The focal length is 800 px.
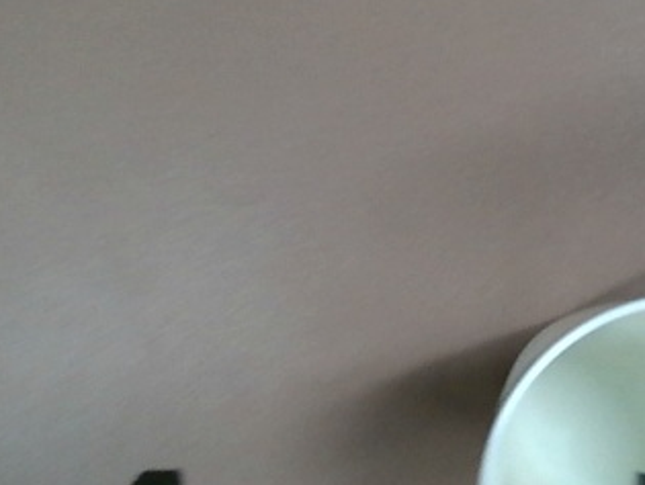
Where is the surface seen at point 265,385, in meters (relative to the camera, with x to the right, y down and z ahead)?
(-0.016, 0.041, 0.233)

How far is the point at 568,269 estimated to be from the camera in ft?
0.720

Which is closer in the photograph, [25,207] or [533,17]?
[533,17]

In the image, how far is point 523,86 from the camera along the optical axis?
22.1cm

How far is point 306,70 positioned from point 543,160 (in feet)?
0.240

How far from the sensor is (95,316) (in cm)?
24.1

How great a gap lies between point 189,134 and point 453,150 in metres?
0.076

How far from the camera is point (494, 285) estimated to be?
0.223 meters

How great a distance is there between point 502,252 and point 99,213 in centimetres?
11.6

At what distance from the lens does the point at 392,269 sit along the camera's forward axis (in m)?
0.227

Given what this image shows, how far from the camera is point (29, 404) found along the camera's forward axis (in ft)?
0.802

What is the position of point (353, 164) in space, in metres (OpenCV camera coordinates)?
(0.009, -0.022, 0.229)

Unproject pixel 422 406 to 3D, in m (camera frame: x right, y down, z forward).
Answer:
(0.029, 0.047, 0.226)

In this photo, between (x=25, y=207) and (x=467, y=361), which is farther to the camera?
(x=25, y=207)

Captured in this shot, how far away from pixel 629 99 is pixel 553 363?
7.9 centimetres

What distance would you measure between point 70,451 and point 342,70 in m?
0.134

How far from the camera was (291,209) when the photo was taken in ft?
0.761

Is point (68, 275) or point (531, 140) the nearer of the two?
point (531, 140)

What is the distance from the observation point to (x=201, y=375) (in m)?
0.236

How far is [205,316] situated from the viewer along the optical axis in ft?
0.775
